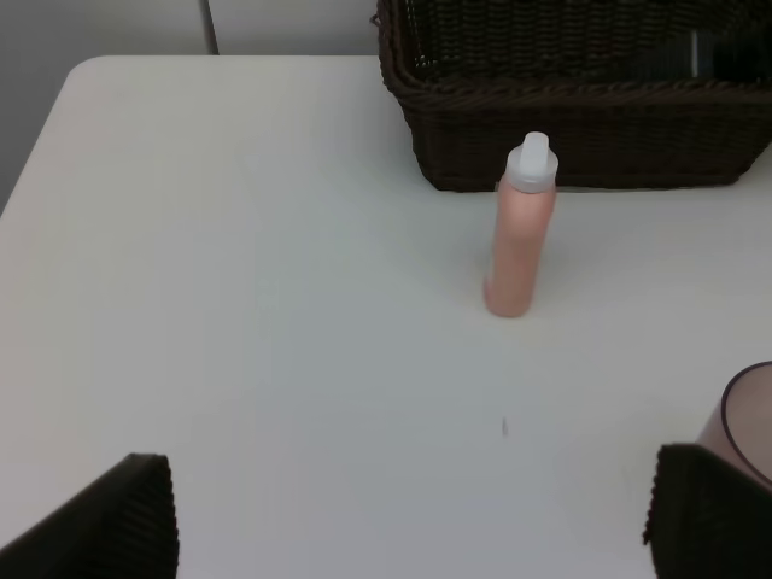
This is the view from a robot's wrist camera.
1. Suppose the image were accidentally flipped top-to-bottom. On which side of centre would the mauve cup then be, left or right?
right
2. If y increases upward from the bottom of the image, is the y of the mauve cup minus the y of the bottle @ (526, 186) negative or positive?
negative
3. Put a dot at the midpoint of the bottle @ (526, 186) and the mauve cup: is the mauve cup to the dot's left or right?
right
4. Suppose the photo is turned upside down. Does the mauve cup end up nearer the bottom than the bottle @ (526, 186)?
no
